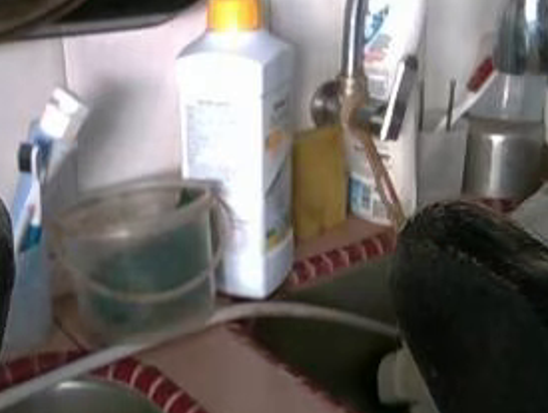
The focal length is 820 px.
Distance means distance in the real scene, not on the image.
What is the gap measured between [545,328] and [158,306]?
1.556 ft

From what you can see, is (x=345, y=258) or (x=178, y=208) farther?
(x=345, y=258)

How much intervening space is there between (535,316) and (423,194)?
0.700m

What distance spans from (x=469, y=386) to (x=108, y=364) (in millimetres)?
474

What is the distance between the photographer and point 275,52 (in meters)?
0.570

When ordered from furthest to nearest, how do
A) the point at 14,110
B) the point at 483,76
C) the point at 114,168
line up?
the point at 483,76 > the point at 114,168 > the point at 14,110

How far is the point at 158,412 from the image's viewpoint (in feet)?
1.664

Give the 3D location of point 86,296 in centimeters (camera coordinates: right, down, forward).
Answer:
(-12.6, 6.1, 53.2)

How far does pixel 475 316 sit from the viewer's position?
8.8cm

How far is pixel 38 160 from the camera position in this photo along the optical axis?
478 mm

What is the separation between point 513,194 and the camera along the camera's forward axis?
2.703 feet

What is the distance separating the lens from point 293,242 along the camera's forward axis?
0.661 meters

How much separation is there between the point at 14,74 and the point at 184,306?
0.201 m

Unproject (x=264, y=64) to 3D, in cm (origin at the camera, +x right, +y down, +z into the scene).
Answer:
(-0.8, -9.8, 55.6)

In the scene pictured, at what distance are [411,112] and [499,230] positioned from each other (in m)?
0.637

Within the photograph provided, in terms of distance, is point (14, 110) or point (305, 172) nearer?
point (14, 110)

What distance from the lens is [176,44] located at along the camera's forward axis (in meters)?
0.621

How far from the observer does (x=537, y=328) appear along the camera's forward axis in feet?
0.253

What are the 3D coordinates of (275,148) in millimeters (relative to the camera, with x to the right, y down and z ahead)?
(0, -43, 592)

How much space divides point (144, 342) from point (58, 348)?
0.203 feet

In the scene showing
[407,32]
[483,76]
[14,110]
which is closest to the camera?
[14,110]

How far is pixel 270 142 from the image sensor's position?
0.583 meters

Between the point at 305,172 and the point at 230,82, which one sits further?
the point at 305,172
